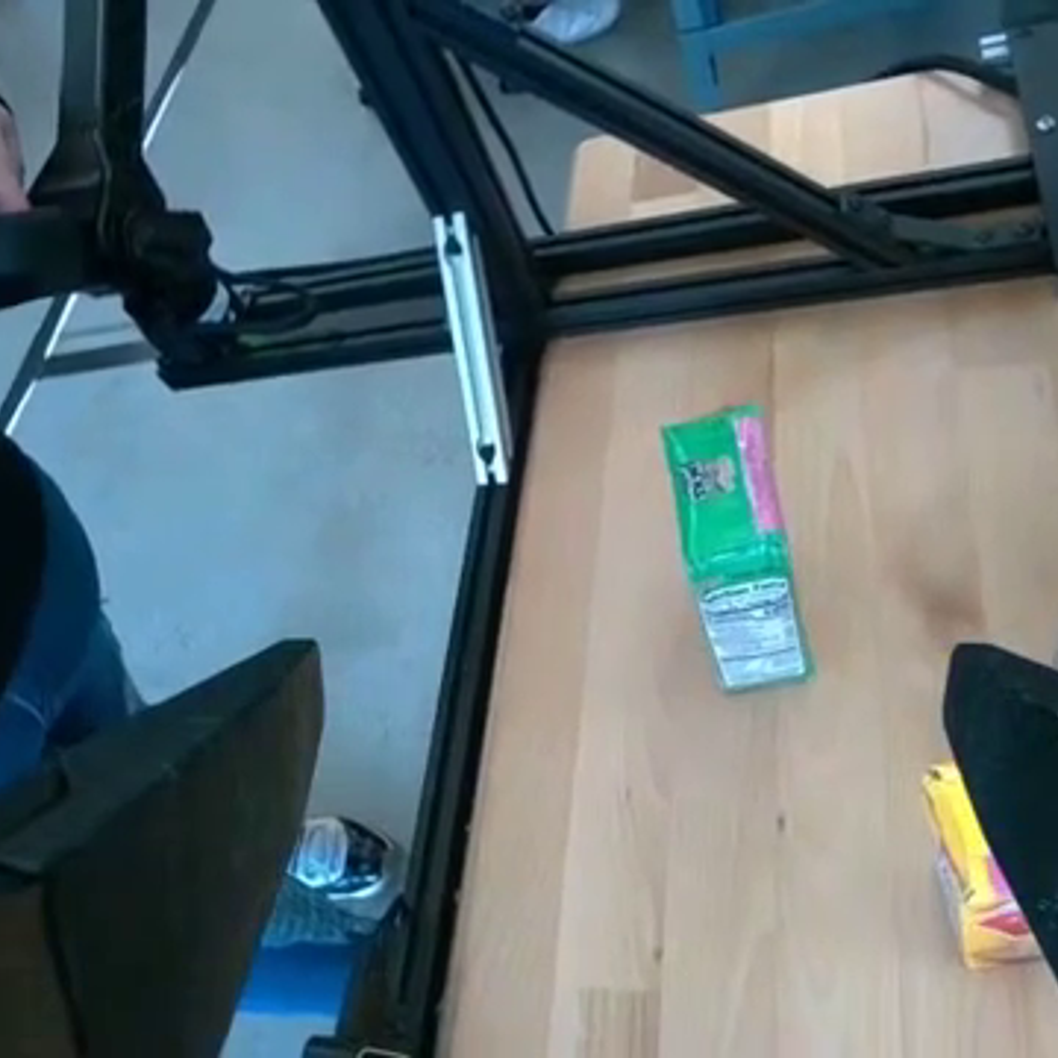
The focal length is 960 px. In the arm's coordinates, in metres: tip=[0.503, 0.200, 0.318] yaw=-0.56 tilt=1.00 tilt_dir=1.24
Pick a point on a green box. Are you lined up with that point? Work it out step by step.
Green box: at (736, 589)
Spot straight below the gripper: (868, 1024)
Gap right in the image ~ -0.016 m
Gap up in the image ~ 0.137 m
Image right, in the arm's axes = (cos(yaw), sin(yaw)) = (cos(-0.56), sin(-0.56)) = (0.847, -0.531)
Image up, in the arm's axes = (-sin(yaw), cos(yaw)) = (0.531, 0.847)
Move = gap right * image right + gap up * image up = -0.016 * (0.847, -0.531) + 0.137 * (0.531, 0.847) = (0.059, 0.125) m
Target = tip + move = (0.503, 0.200) + (0.059, 0.125) = (0.562, 0.325) m
Distance to move = sqrt(0.059**2 + 0.125**2) = 0.138 m
Lined up (within 0.02 m)? 0.138 >= 0.02, so no
